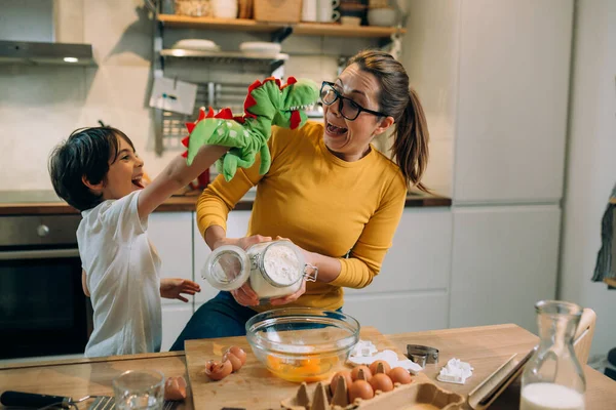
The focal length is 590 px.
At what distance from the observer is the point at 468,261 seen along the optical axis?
2.63 metres

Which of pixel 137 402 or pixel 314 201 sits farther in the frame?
pixel 314 201

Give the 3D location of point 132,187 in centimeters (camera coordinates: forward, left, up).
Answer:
(143, 43, 4)

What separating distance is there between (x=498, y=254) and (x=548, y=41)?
0.98 metres

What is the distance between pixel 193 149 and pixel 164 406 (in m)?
0.42

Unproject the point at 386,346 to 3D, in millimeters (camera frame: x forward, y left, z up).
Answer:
(1176, -158, -285)

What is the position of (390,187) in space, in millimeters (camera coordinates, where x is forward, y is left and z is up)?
(1566, -221, 48)

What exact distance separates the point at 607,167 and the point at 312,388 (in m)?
2.01

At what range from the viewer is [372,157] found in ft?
5.15

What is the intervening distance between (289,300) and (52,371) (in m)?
0.45

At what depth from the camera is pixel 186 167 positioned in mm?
1091

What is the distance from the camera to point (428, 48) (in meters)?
2.73

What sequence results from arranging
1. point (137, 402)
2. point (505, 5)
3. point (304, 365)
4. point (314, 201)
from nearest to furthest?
point (137, 402) → point (304, 365) → point (314, 201) → point (505, 5)

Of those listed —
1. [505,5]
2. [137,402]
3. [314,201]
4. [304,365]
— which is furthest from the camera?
[505,5]

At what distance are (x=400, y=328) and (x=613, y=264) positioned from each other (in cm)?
90

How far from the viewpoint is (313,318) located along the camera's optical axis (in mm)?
1198

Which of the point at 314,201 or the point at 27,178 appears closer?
the point at 314,201

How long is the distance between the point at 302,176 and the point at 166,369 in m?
0.61

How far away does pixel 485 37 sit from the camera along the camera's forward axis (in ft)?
8.32

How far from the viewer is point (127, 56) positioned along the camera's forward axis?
9.18 feet

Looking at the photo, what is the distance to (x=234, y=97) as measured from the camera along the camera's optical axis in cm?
290

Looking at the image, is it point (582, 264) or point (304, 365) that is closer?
point (304, 365)

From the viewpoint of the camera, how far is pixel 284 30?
268cm
